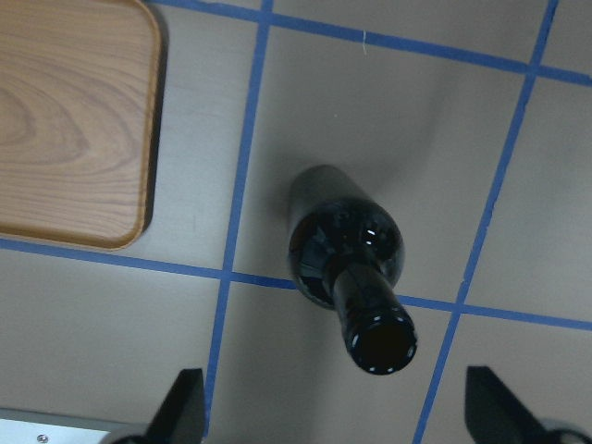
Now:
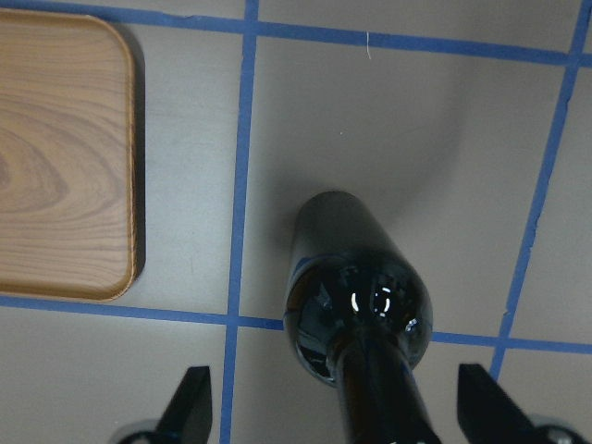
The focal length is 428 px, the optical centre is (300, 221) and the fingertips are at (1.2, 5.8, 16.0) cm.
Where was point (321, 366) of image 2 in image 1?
[318, 288]
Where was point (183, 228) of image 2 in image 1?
[189, 189]
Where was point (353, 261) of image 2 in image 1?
[345, 208]
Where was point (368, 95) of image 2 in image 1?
[361, 85]
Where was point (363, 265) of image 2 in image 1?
[353, 212]
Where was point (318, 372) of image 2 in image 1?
[315, 295]
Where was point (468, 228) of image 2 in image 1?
[436, 207]
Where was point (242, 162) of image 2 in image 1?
[247, 134]
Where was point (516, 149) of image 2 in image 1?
[480, 142]
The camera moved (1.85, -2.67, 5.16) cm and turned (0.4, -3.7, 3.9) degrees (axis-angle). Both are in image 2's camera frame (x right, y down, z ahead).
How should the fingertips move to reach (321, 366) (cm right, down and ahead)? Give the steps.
Same point in image 1: (318, 288)
Lens distortion: small
Without the rotation = (318, 288) rotated by (-0.4, 3.7, -3.9) degrees = (350, 289)
Disparity in y = 289 - 366 = -77 px
Pixels from centre = 289 - 221 = 68 px
Depth = (focal length · move down - pixels from centre · move ahead) / disparity = (428 · (-2.67) - 68 · 5.16) / (-77) = (-1142.76 - 350.88) / (-77) = -1493.64 / (-77) = 19.4 cm
Right of the camera = (x - centre x) · depth / focal length = (321 - 300) · 19.4 / 428 = 1.0 cm
Down from the camera = (y - centre y) · depth / focal length = (366 - 221) · 19.4 / 428 = 6.6 cm
From the fingertips = (right, down, depth) - fingertips = (1.0, 6.6, 19.4) - (1.2, 5.8, 16.0) = (-0.2, 0.8, 3.4) cm
Between the fingers? no
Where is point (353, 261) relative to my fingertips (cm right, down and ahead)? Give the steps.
Same point in image 1: (345, 208)
Lens distortion: small
Without the rotation = (345, 208) rotated by (-0.4, 3.7, -3.9) degrees = (372, 207)
Disparity in y = 207 - 261 = -54 px
Pixels from centre = 207 - 221 = -14 px
Depth = (focal length · move down - pixels from centre · move ahead) / disparity = (428 · (-2.67) - (-14) · 5.16) / (-54) = (-1142.76 - (-72.24)) / (-54) = -1070.52 / (-54) = 19.8 cm
Right of the camera = (x - centre x) · depth / focal length = (353 - 300) · 19.8 / 428 = 2.5 cm
Down from the camera = (y - centre y) · depth / focal length = (261 - 221) · 19.8 / 428 = 1.9 cm
From the fingertips = (right, down, depth) - fingertips = (2.5, 1.9, 19.8) - (1.2, 5.8, 16.0) = (1.3, -3.9, 3.8) cm
Between the fingers? no
